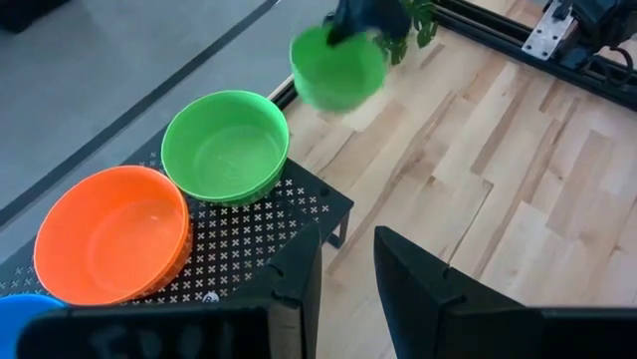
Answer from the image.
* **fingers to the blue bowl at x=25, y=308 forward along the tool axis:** 9 centimetres
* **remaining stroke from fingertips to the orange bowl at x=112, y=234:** 17 centimetres
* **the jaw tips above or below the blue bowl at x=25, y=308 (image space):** above
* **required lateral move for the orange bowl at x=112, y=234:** left
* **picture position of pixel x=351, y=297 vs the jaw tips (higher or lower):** lower
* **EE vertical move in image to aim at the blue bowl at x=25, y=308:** down
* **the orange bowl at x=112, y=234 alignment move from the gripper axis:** left by 21 centimetres / down by 9 centimetres
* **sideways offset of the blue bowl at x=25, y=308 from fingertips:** left by 23 centimetres
